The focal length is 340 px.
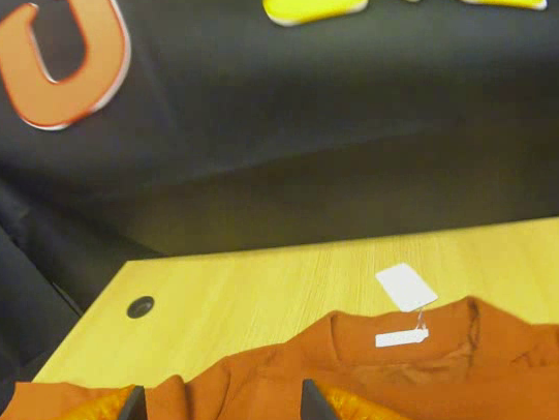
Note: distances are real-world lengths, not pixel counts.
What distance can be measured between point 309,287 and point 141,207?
0.31 m

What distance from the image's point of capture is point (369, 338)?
0.33 meters

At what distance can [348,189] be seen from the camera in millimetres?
457

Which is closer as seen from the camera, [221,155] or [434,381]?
[434,381]

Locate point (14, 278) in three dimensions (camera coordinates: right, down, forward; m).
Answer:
(-0.630, 0.169, 0.596)

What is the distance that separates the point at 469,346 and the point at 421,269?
15.7 centimetres

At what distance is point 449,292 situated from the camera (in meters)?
0.37

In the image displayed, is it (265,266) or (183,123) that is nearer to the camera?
(183,123)

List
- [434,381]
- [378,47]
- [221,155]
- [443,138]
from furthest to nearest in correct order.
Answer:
[221,155] → [443,138] → [378,47] → [434,381]

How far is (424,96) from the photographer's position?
35.3 cm

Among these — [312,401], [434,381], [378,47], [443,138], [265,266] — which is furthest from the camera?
[265,266]

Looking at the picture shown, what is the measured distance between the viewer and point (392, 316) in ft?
1.15

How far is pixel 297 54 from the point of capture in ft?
1.17

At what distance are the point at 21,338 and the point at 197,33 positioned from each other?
0.86 meters

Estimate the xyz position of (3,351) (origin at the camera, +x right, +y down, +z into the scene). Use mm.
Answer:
(-721, 407, 574)

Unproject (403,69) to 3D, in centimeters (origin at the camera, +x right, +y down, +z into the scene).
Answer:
(15.0, -18.8, 33.9)

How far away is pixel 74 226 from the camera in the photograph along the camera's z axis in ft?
1.99

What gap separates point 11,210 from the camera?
0.58m

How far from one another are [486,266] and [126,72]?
571mm

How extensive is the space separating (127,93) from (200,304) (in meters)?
0.37

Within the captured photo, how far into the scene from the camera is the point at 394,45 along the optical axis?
325mm

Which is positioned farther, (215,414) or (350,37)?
(350,37)

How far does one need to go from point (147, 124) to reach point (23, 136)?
26.9 cm
